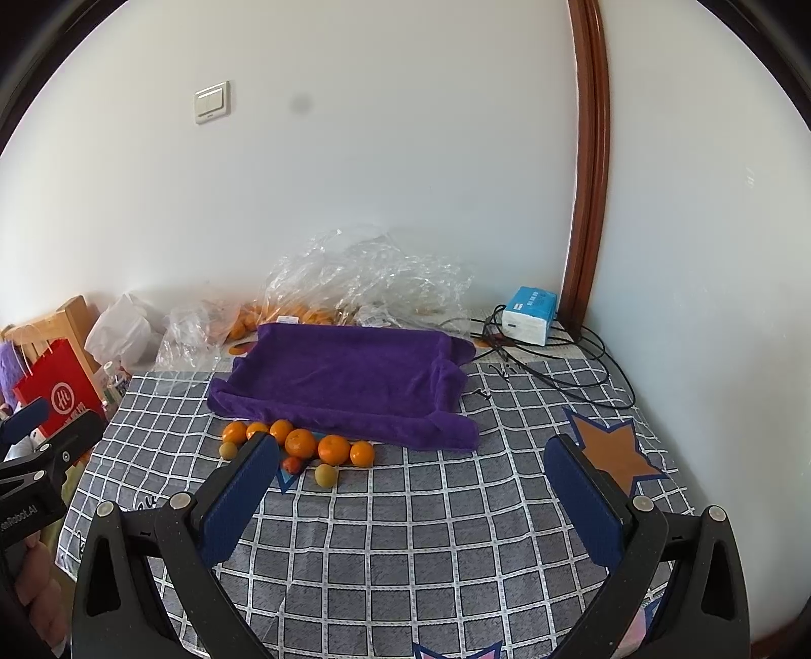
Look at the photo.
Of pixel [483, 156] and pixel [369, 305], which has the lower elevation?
Pixel [369, 305]
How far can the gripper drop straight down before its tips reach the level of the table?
0.217 m
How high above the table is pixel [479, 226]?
0.173 m
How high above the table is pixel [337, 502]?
0.000 m
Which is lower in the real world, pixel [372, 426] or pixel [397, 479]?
Pixel [397, 479]
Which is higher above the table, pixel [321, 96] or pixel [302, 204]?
Pixel [321, 96]
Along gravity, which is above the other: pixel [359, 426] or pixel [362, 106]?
Pixel [362, 106]
